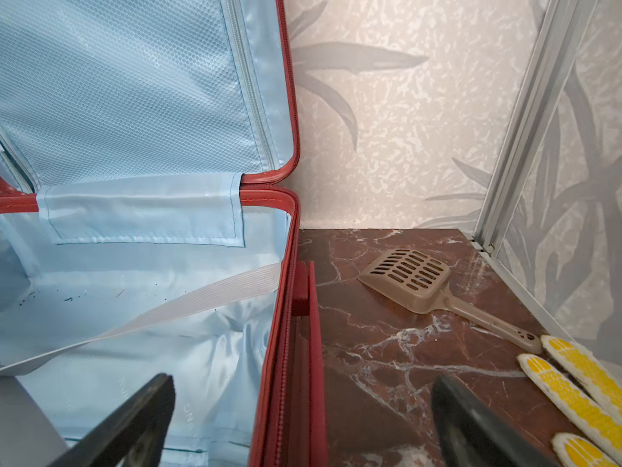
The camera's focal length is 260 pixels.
Q: Left or right of the claw is the scoop seen at (404, 279)?
A: In this image, the scoop seen at (404, 279) sits on the gripper's right.
Q: From the fingertips, how far forward (along the gripper axis) is the scoop seen at (404, 279)?
A: Measured along the approach axis, the fingertips are short of the scoop seen at (404, 279) by 8.1 inches.
Q: in gripper frame, up/down to the glove seen at (571, 392)?
A: To line the gripper up with the glove seen at (571, 392) in its own frame, it must move 4.9 inches down.
Q: Advance the TCP 1.7 inches along its approach direction: would it remain short of the glove seen at (571, 392)? Reply YES or NO.
A: YES
Q: Identify whether the glove seen at (571, 392) is left or right of the gripper in the image.
A: Aligning the TCP with the glove seen at (571, 392) requires a shift to the right.
